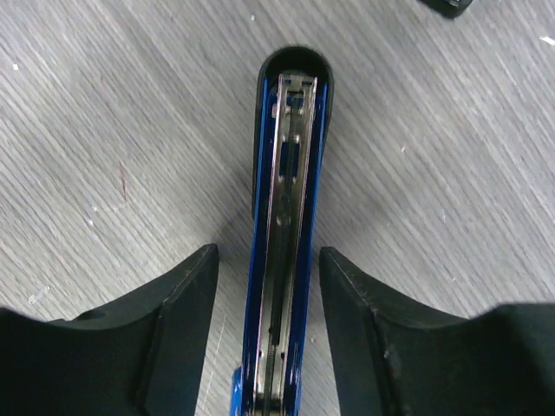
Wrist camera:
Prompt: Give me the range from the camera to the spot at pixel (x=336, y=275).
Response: 10.8cm

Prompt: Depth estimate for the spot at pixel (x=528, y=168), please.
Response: 14.8cm

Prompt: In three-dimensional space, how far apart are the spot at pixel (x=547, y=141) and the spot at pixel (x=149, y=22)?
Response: 17.8cm

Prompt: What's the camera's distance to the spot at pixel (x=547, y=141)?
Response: 14.7cm

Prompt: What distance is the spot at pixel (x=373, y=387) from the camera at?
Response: 7.0cm

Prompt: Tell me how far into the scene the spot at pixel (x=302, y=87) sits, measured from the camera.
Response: 11.9cm

